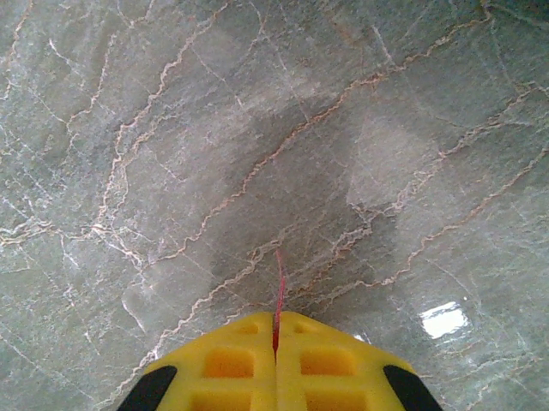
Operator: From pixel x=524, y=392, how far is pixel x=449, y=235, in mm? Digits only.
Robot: 55
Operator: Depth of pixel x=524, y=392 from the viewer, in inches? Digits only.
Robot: 3.9
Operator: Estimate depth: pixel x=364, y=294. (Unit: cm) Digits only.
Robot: 9.7
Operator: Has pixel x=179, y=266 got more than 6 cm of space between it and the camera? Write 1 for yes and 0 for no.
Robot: 1
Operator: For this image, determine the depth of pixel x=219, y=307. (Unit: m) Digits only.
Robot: 0.101
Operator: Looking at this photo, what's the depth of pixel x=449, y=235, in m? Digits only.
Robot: 0.092
